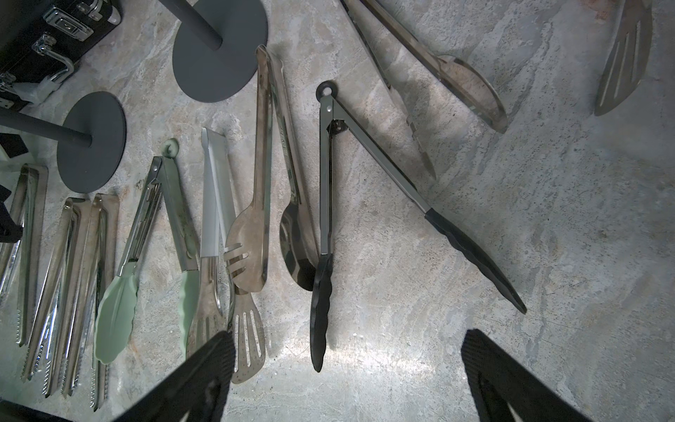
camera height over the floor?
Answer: 8.9in
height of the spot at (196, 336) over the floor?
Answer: 1.0in
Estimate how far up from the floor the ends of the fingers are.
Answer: 5.1in
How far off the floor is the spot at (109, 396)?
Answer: 0.0in
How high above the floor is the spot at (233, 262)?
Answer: 1.2in
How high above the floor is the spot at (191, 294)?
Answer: 0.8in
